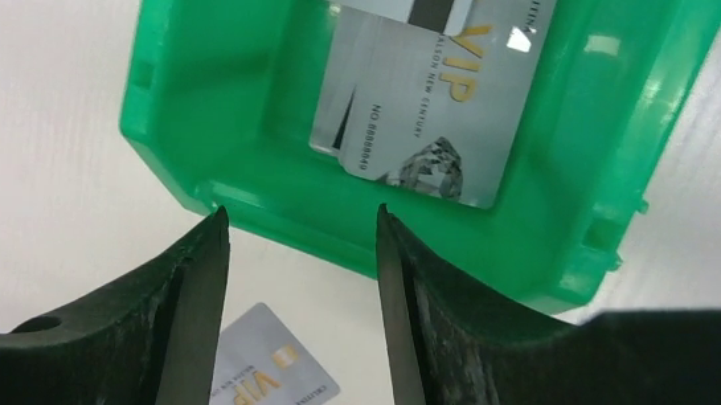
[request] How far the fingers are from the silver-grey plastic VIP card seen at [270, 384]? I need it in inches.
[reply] 4.8
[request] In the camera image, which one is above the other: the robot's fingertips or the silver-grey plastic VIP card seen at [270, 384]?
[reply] the robot's fingertips
